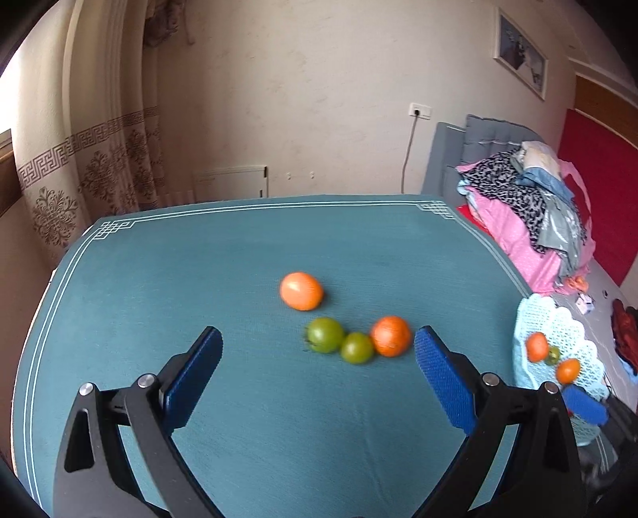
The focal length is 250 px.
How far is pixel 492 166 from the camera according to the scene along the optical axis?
48.33 inches

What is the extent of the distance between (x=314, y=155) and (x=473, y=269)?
120.7cm

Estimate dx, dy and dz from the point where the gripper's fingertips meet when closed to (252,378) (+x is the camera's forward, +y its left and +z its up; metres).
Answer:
(0.061, 0.056, -0.067)

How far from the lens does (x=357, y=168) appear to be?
57.37 inches

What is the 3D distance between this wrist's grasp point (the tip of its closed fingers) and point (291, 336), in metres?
0.109

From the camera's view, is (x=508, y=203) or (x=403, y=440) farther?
(x=508, y=203)

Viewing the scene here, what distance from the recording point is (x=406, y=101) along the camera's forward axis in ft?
4.031

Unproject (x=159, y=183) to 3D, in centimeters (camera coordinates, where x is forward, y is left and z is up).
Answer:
(107.3, 84.2, 41.6)

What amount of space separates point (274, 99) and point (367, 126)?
576 mm

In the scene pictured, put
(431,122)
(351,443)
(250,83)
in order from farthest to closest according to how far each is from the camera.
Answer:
(431,122), (250,83), (351,443)

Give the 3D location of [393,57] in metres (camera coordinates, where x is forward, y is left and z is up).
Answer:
(1.021, -0.454, 1.208)

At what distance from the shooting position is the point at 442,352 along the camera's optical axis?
3.30 inches

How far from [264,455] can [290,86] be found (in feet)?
4.578

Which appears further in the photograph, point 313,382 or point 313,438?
point 313,382

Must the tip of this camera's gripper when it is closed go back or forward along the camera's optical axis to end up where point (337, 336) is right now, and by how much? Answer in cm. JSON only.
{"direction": "forward", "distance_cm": 7.8}

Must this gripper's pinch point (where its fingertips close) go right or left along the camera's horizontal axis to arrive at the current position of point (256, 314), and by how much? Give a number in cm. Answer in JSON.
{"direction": "left", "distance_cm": 6.1}

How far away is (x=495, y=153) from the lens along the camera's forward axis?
1.283m

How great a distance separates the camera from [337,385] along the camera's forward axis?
7.77 inches

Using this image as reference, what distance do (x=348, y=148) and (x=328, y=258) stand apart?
124.6cm

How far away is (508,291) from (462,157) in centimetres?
153.0

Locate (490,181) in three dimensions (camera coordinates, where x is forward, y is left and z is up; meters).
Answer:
(1.233, -1.116, 0.514)

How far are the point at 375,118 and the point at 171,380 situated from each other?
5.110 ft

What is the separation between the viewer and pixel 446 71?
1109 millimetres

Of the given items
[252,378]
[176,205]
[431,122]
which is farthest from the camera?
[431,122]

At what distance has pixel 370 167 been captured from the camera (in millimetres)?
1473

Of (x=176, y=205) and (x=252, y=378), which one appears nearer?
(x=252, y=378)

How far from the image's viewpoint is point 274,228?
0.364 metres
